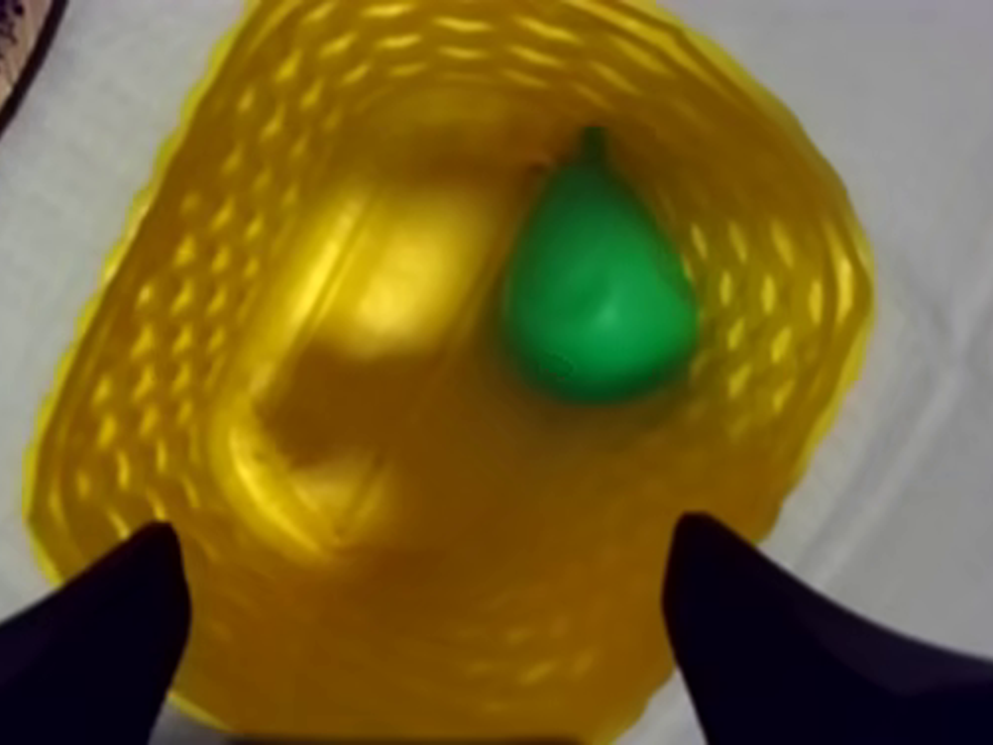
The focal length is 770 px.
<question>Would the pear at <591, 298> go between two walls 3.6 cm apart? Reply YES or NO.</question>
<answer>NO</answer>
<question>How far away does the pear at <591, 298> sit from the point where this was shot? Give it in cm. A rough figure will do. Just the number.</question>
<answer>24</answer>
